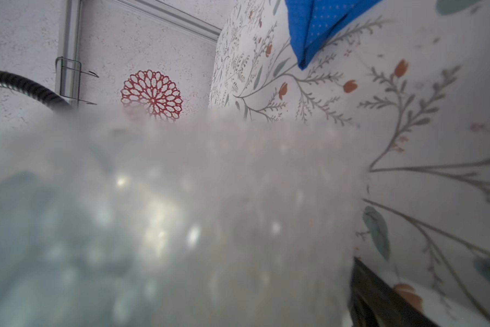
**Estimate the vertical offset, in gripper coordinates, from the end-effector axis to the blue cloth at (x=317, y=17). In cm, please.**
11.2 centimeters up.

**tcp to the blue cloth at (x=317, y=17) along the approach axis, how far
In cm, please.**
About 8.3 centimeters.

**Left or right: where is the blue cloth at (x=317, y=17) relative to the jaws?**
Right.

